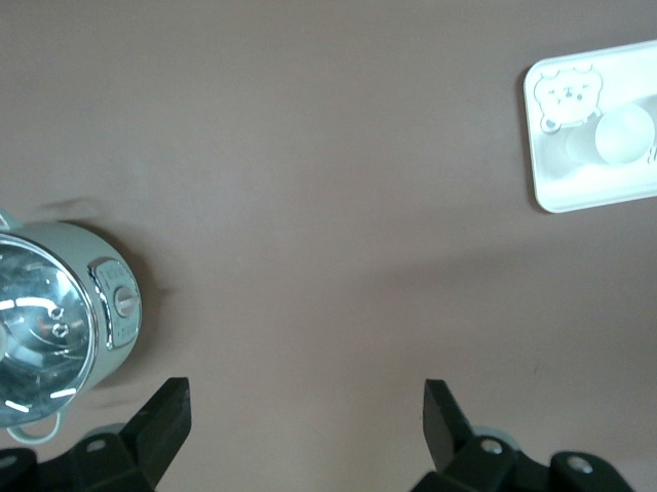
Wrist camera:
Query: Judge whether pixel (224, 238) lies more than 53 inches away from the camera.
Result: nope
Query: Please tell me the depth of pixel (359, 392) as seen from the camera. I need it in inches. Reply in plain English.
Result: From where the picture was taken, pixel (359, 392) is about 24.7 inches away.
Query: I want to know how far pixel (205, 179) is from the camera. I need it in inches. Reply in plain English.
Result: From where the picture was taken, pixel (205, 179) is about 23.0 inches away.
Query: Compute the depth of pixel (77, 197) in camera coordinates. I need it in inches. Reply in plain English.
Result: From the viewpoint of this photo, pixel (77, 197) is 22.9 inches away.
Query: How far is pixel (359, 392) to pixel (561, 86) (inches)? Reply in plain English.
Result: Taking depth into account, pixel (359, 392) and pixel (561, 86) are 21.7 inches apart.
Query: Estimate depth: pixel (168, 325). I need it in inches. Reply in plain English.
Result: Measured from the camera, pixel (168, 325) is 23.9 inches away.
